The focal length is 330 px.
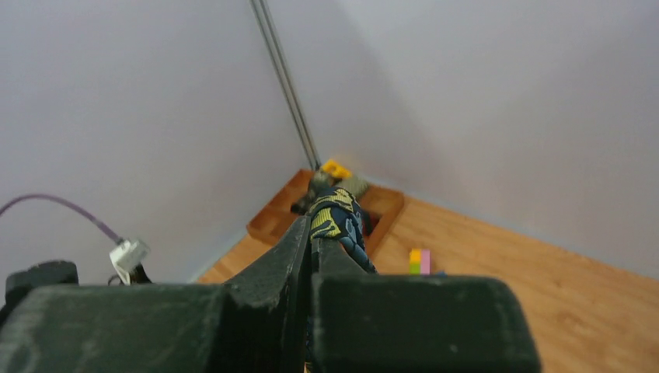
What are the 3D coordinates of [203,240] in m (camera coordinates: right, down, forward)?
(-0.345, 0.158, 0.941)

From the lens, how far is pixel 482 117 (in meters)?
0.63

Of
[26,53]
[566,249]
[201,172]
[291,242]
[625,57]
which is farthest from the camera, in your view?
[201,172]

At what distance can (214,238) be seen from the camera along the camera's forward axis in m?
0.96

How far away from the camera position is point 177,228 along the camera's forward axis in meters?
0.88

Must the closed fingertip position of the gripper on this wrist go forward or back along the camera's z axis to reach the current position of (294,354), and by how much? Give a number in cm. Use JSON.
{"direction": "back", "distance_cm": 7.0}

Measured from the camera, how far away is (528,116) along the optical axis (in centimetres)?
57.0

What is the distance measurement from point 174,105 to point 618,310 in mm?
971

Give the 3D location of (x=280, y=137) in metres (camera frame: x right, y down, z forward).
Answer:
(-0.142, -0.146, 1.028)

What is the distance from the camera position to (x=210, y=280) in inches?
33.99

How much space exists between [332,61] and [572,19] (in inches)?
19.16

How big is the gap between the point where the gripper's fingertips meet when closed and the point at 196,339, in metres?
0.12

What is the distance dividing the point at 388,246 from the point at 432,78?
15.32 inches

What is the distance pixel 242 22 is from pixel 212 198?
468mm

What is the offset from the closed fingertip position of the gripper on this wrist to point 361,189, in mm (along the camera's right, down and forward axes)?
(98, -4, 719)

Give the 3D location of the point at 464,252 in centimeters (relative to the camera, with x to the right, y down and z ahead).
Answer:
(30.2, 14.9, 72.7)

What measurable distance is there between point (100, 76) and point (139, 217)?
327 millimetres

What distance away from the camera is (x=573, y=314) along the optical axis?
1.894ft

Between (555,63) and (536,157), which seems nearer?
(555,63)

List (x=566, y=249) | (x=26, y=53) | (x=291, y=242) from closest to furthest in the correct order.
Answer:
(x=291, y=242) → (x=26, y=53) → (x=566, y=249)

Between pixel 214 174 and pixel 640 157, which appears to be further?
pixel 214 174

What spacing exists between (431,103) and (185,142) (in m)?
0.59

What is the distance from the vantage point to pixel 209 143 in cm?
87.1

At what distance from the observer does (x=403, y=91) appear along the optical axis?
721mm

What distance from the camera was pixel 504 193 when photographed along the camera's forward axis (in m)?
0.70

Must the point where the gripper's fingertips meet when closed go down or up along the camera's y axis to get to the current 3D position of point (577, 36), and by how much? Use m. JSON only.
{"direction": "up", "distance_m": 0.223}

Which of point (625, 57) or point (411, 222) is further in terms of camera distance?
point (411, 222)
